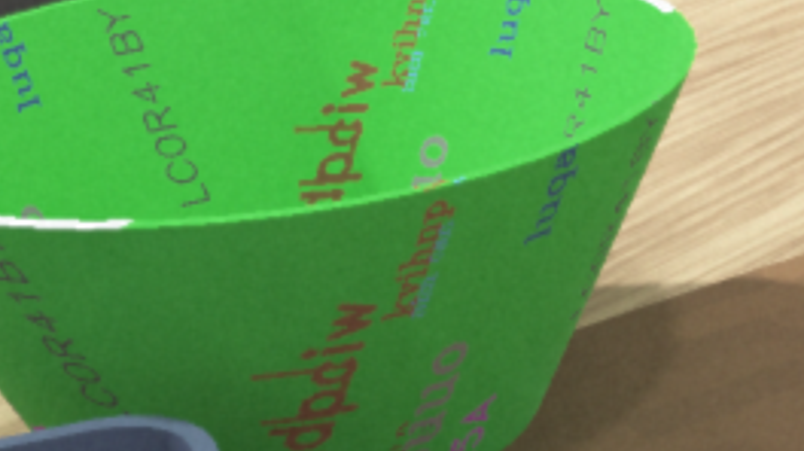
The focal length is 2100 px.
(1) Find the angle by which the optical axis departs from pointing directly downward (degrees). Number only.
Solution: 69
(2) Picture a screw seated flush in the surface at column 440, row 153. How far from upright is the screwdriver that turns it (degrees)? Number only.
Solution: 64
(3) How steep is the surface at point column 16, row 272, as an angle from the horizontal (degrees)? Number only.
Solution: 65
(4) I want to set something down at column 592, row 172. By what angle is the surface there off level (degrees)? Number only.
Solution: 65
